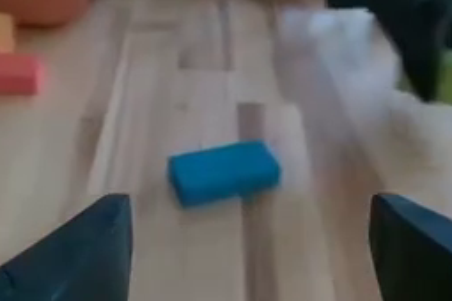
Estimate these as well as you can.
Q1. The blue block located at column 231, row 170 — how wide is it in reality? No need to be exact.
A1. Close to 3 centimeters.

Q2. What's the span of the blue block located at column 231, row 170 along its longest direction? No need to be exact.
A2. It comes to about 6 centimeters.

